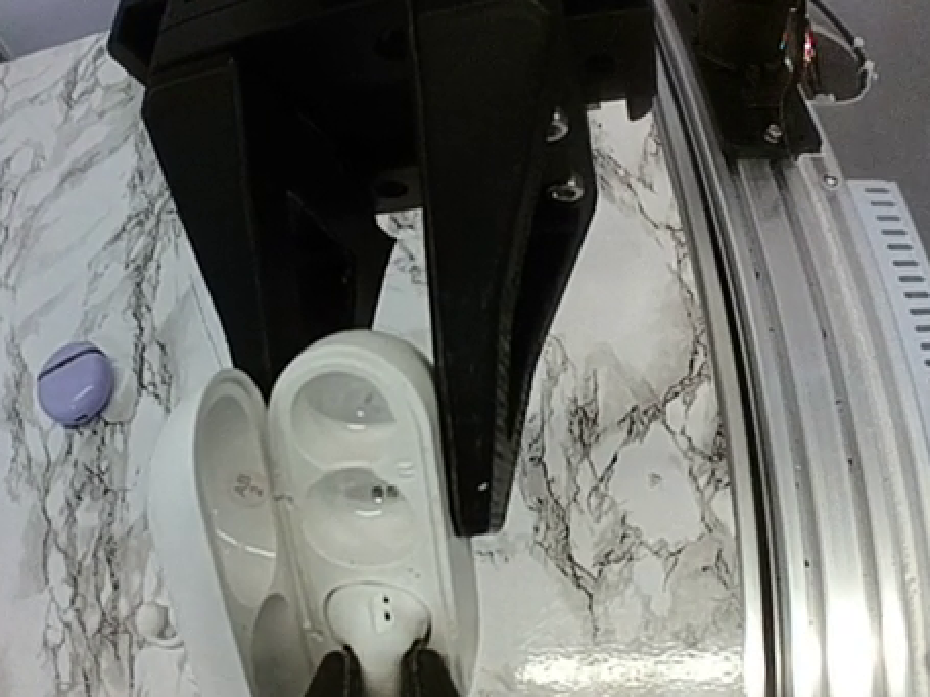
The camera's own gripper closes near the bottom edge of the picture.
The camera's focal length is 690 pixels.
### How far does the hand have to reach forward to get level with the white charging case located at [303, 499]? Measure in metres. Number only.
0.013

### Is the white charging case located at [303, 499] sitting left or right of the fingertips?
left

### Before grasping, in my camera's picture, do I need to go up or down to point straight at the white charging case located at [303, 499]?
up

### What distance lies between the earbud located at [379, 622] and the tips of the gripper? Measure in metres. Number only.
0.012

